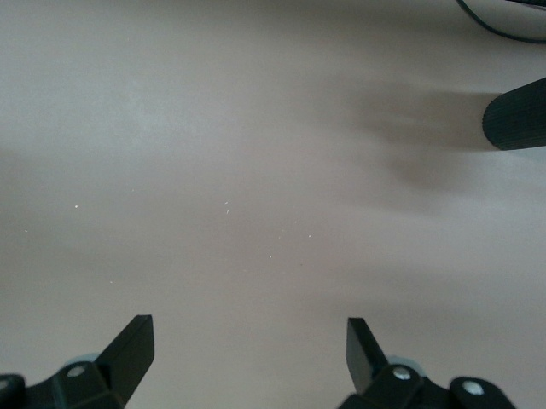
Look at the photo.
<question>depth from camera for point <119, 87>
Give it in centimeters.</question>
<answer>55.4 centimetres</answer>
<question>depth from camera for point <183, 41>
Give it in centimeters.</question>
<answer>54.5 centimetres</answer>
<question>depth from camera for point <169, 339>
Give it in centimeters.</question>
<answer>59.4 centimetres</answer>
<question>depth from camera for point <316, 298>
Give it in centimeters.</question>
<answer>58.2 centimetres</answer>
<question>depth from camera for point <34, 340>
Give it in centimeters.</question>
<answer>59.9 centimetres</answer>
